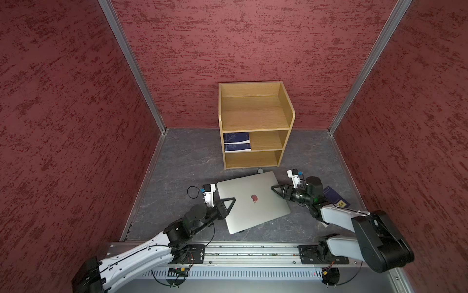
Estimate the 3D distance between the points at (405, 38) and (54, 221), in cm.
141.9
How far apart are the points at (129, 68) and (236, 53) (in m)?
0.550
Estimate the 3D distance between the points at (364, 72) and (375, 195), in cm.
63.5
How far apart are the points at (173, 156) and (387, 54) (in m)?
1.217
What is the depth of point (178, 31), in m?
0.798
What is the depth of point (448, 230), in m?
0.572
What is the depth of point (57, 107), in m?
0.542
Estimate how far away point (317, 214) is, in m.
0.674
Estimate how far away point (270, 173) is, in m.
0.894
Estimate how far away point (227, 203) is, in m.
0.726
